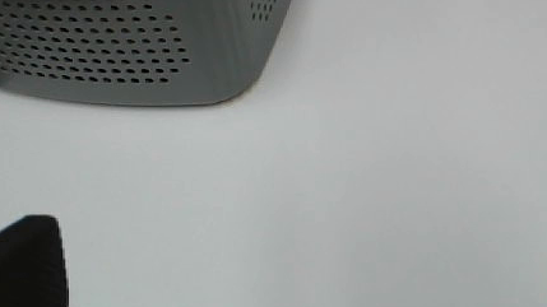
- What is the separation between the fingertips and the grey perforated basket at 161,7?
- 28.9 cm
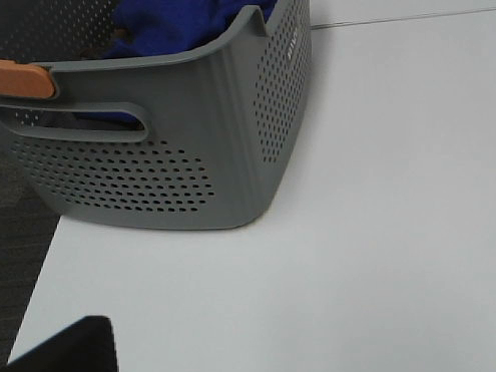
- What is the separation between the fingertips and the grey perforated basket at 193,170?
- 30.3 cm
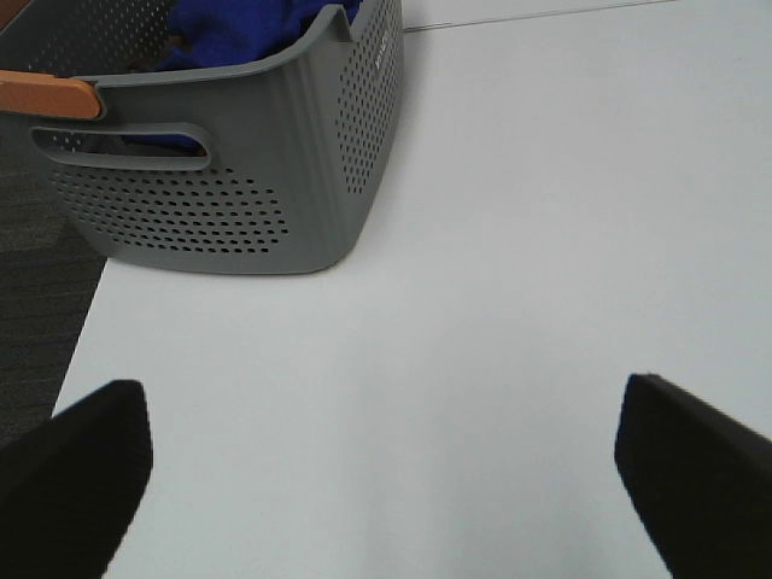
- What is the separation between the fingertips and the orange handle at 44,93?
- 31.1 cm
